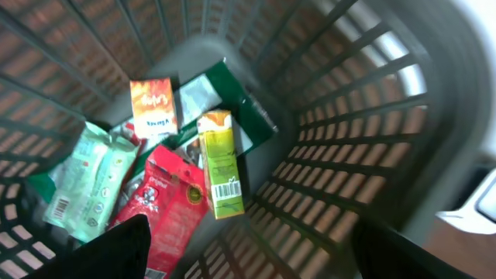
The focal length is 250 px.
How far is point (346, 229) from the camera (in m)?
0.187
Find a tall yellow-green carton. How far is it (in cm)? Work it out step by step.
Pixel: (214, 123)
Endpoints: (213, 111), (227, 217)
Apparent span = sqrt((227 - 213)**2 + (217 - 111)**2) = 107 px
Physical span ~ 13.3 cm
Depth = focal length * physical span / apparent span = 250 * 13.3 / 107 = 31.1 cm
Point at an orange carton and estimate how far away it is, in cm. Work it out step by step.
Pixel: (152, 98)
Endpoints: (150, 80), (156, 134)
Apparent span = sqrt((156 - 150)**2 + (134 - 80)**2) = 54 px
Physical span ~ 7.3 cm
Depth = focal length * physical span / apparent span = 250 * 7.3 / 54 = 33.8 cm
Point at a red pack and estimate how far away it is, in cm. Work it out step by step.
Pixel: (169, 198)
Endpoints: (131, 198), (192, 232)
Apparent span = sqrt((192 - 131)**2 + (232 - 198)**2) = 70 px
Physical span ~ 9.0 cm
Depth = focal length * physical span / apparent span = 250 * 9.0 / 70 = 32.1 cm
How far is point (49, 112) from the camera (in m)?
0.251
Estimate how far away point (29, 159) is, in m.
0.280
